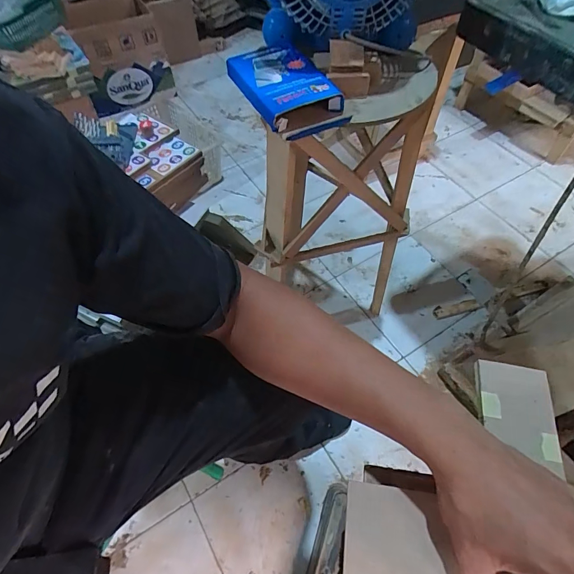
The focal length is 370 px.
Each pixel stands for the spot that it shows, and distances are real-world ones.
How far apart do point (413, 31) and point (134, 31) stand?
4.769 feet

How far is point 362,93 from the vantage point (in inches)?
19.11

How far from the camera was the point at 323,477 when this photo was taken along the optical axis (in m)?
0.805

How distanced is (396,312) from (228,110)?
1.191m

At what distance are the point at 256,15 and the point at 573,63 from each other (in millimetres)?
1946

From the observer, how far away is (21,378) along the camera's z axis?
0.236 m

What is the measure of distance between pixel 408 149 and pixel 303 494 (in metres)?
0.708

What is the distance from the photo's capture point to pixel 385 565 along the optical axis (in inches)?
11.98

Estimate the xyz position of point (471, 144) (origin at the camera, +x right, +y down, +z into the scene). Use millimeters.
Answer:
(709, -549, 1425)

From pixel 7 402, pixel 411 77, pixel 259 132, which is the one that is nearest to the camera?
pixel 7 402

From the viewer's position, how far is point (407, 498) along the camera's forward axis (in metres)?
0.326

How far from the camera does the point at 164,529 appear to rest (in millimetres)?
761

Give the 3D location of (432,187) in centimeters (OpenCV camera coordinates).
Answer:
(50.4, -34.7, 129.0)

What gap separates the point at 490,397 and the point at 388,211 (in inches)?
15.73

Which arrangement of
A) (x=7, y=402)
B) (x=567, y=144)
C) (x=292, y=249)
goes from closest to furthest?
(x=7, y=402), (x=292, y=249), (x=567, y=144)

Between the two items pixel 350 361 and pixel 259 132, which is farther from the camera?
pixel 259 132

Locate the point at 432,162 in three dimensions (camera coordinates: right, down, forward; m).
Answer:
(0.536, -0.460, 1.372)

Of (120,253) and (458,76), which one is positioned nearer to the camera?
(120,253)

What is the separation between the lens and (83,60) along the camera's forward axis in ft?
4.006

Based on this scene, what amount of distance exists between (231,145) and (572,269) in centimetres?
122.2

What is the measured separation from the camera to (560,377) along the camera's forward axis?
0.643 m

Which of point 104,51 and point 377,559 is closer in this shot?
point 377,559

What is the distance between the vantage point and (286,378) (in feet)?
1.156
